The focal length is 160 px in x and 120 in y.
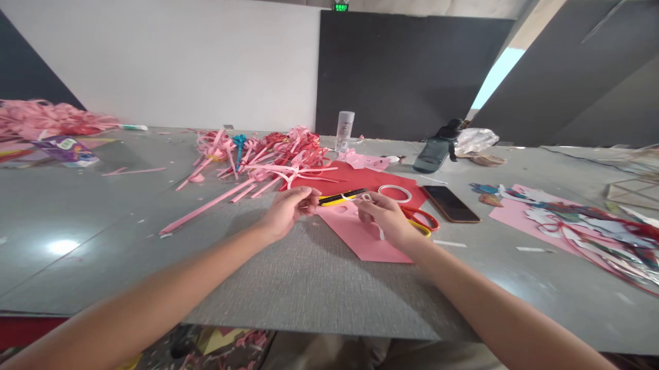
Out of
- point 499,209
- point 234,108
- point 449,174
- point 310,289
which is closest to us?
point 310,289

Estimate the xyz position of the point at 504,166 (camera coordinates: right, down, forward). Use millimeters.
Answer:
(744, -103, 695)

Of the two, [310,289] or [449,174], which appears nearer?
[310,289]

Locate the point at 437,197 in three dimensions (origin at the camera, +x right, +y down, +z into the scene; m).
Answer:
(0.308, 0.047, 0.464)

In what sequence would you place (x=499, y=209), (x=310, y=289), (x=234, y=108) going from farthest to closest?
(x=234, y=108), (x=499, y=209), (x=310, y=289)

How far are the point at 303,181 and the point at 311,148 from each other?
0.624ft

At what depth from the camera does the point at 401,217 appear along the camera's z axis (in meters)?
0.260

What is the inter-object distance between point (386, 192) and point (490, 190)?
0.358m

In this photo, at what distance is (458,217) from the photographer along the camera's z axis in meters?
0.400

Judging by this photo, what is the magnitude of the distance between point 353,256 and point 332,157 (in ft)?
1.640

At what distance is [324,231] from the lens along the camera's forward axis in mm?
343

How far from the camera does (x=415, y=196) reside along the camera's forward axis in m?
0.462

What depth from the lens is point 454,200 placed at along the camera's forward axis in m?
0.458

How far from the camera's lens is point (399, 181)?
1.723 feet

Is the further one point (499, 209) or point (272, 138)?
point (272, 138)

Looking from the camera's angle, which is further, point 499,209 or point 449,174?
point 449,174

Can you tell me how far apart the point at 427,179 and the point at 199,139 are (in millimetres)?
887

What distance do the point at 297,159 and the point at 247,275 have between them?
420 mm

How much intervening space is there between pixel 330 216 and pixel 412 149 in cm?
66.4

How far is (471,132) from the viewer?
701mm

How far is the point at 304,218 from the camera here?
0.372m

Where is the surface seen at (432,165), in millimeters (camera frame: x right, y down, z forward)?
(366, -93, 580)

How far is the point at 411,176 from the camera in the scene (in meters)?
0.562
